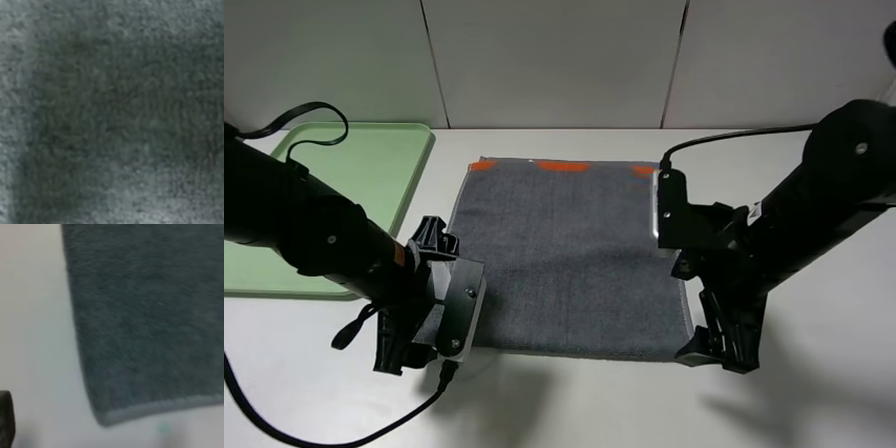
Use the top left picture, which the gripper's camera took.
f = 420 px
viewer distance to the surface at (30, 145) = 110 millimeters
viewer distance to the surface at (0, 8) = 110 millimeters
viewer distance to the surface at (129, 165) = 99 millimeters
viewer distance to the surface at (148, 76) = 95 millimeters
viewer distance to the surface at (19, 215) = 113 millimeters
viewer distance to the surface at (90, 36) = 100 millimeters
